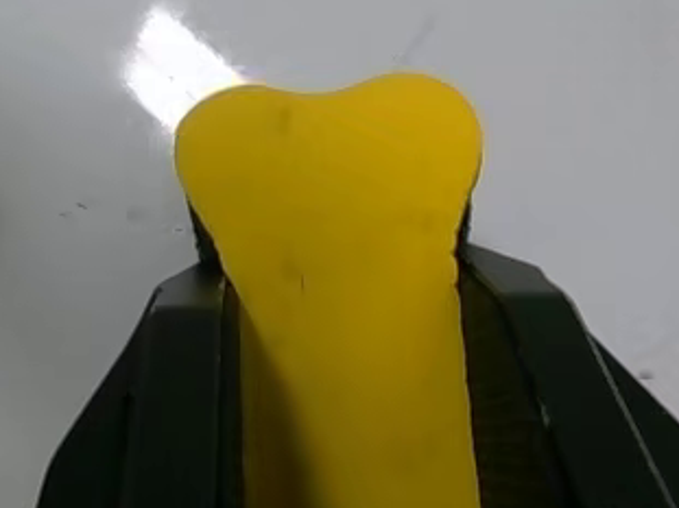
how far between the spot at <147, 445> and the spot at <337, 249>
(Unit: centimetres)
3.6 centimeters
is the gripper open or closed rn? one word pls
Open
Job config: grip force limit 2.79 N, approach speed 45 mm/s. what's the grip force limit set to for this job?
2.79 N
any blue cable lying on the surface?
No, no blue cable in view.
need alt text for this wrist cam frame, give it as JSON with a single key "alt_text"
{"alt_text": "Yellow object with a two-lobed end between dark gripper fingers, over a shiny light grey surface"}
